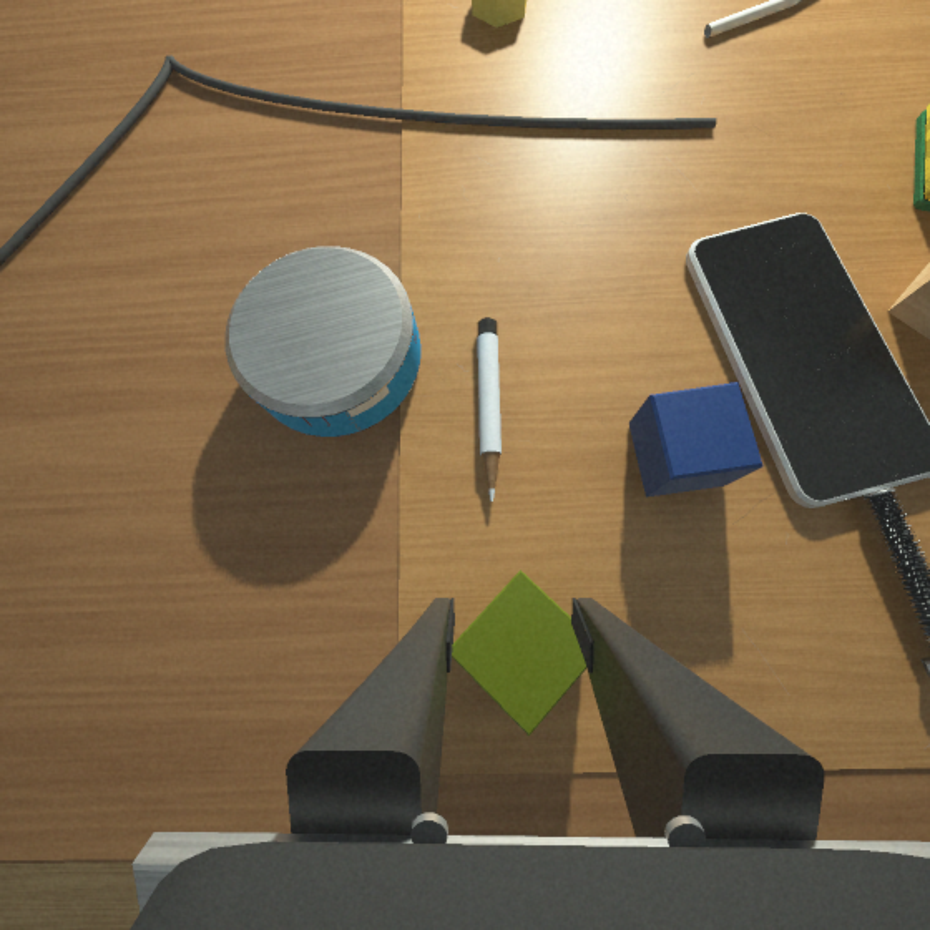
end effector tip to the bolt distance (mm) = 172
in-plane offset from the gripper axis to the block seen at x=522, y=651 (mm) = right by 5 and down by 26
fingers closest to the point at x=419, y=540 or the phone = point at x=419, y=540
the pen camera depth (mm) = 237
